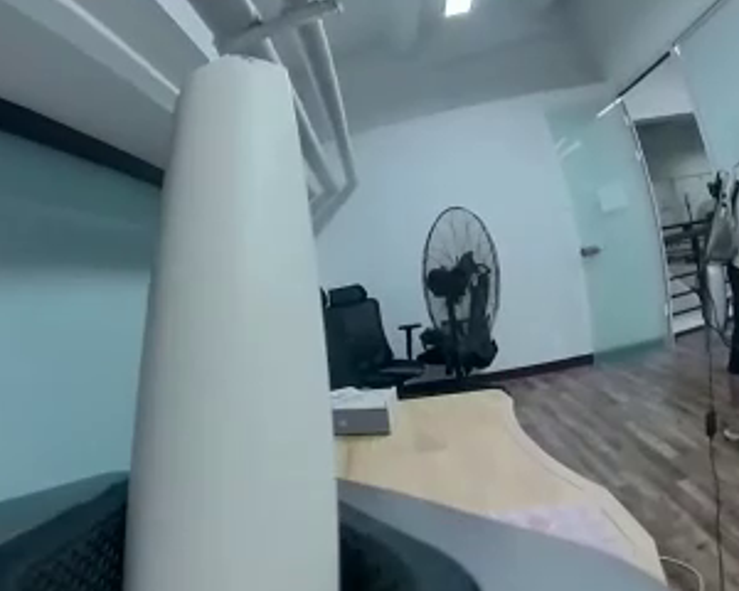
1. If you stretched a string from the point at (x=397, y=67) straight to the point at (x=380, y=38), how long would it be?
Around 1.0 feet.
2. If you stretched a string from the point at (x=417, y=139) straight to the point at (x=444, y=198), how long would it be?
Around 1.8 feet.
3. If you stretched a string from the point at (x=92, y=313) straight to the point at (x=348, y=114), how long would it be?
Around 9.8 feet.
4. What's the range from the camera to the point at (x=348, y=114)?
Around 10.7 feet.
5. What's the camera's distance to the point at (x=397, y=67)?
Around 10.5 feet.
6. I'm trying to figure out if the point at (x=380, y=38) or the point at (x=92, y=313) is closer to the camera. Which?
The point at (x=92, y=313).
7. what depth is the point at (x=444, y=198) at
Around 10.6 feet.
